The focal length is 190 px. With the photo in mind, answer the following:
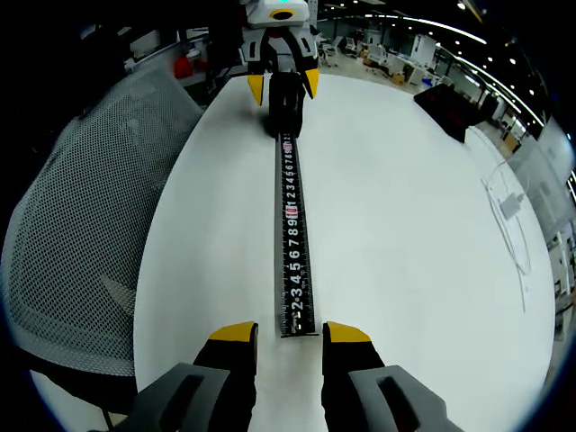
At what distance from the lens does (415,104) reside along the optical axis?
34.4cm

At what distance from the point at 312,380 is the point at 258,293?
84 millimetres

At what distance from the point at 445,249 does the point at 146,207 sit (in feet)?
1.205

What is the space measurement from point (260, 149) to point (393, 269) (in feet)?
0.660

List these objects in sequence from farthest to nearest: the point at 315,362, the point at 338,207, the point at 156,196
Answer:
the point at 156,196
the point at 338,207
the point at 315,362

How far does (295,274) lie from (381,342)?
0.310 feet

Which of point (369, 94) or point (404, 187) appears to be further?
point (369, 94)

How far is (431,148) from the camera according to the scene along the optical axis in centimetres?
24.9

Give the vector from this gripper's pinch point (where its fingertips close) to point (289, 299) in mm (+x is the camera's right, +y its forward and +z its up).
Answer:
(-5, 8, 10)

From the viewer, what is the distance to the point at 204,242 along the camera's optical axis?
0.164 meters

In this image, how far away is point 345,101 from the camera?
301 mm

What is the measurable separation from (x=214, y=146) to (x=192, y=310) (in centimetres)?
20.6

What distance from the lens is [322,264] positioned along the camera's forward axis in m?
0.157

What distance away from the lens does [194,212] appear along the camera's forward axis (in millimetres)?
178

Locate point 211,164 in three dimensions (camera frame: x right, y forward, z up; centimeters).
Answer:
(-9.7, 21.1, 8.0)

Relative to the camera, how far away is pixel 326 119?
0.855 feet

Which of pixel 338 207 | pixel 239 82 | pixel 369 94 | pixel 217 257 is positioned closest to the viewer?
pixel 217 257

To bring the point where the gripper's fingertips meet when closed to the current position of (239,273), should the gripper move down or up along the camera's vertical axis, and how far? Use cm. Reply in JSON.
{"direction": "up", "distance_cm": 2.5}

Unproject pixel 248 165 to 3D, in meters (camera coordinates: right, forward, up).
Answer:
(-0.048, 0.209, 0.074)

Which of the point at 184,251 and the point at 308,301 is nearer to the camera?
the point at 308,301

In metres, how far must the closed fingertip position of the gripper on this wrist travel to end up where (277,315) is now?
0.019

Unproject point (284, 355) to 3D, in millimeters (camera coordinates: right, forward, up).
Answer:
(-4, 122, -96)

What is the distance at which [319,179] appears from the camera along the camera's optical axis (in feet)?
0.653

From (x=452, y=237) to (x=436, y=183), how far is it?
0.085 metres

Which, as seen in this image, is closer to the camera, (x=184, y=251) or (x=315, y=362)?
(x=315, y=362)

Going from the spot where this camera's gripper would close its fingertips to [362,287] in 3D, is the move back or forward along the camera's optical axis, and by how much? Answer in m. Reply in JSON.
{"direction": "forward", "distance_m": 0.022}

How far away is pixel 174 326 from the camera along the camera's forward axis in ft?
0.416
